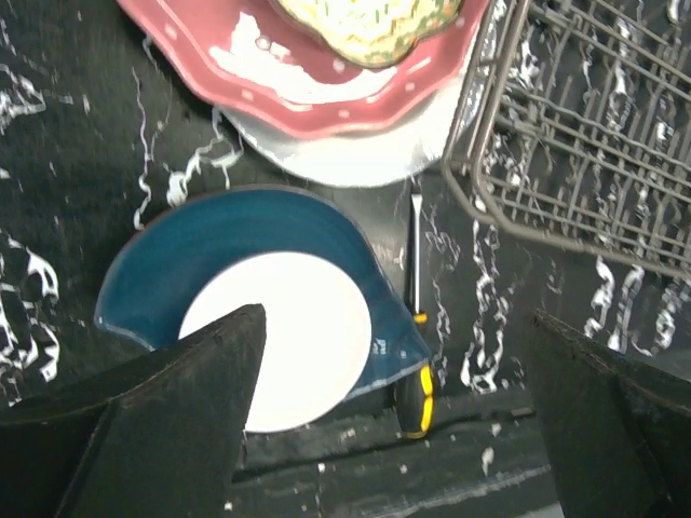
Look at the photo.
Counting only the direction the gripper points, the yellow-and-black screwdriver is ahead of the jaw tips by 0.08 m.
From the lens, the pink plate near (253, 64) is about 0.24 m away.
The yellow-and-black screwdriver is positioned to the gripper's right.
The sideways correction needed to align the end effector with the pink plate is 0.07 m to the left.
